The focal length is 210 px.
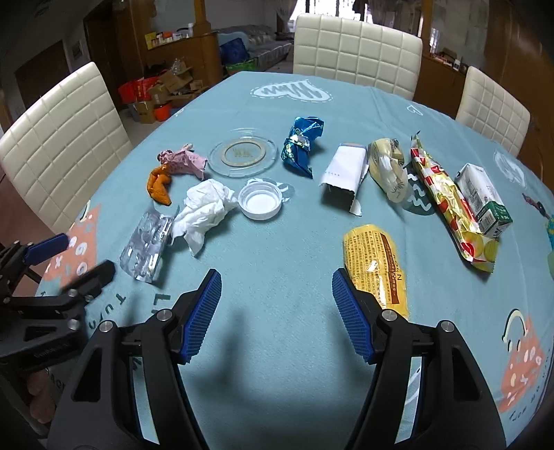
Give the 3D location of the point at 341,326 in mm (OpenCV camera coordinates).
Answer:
(47, 75, 137)

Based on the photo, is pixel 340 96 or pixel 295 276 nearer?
pixel 295 276

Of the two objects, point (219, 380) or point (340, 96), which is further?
point (340, 96)

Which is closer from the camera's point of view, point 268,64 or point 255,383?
point 255,383

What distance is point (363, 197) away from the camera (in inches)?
8.21

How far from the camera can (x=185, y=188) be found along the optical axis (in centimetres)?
21.9

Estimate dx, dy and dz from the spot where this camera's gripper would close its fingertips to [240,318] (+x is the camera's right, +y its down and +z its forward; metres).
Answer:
(-0.027, 0.033, 0.013)

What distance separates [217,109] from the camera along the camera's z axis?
1.113 ft

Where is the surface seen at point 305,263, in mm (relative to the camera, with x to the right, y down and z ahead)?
(24, 33, 168)

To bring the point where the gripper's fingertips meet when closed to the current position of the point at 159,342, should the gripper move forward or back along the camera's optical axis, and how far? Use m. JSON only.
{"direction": "back", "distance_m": 0.071}

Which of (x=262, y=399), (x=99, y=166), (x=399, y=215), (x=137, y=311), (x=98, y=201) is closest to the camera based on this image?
(x=262, y=399)

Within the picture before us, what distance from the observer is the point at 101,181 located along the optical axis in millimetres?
490

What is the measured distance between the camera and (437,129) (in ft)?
1.07

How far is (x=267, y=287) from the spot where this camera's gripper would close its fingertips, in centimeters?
3.1

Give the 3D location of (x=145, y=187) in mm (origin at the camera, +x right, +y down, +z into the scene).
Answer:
(-160, -43, 224)

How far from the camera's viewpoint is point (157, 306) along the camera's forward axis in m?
0.14

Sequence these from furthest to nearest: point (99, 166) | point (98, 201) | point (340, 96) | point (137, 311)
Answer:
point (99, 166), point (340, 96), point (98, 201), point (137, 311)

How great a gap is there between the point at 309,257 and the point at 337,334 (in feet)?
0.22

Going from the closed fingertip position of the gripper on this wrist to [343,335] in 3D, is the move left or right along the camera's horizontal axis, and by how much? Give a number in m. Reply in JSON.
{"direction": "right", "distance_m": 0.048}

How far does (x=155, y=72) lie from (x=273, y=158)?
243.1 cm

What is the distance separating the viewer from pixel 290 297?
152 millimetres

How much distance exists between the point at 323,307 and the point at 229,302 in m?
0.07

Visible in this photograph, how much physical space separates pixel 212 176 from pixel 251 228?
8.7 cm

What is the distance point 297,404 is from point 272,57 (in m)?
4.02

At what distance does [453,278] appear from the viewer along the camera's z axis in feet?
0.49

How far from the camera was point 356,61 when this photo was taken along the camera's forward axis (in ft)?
1.55

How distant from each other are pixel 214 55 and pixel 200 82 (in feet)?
1.09
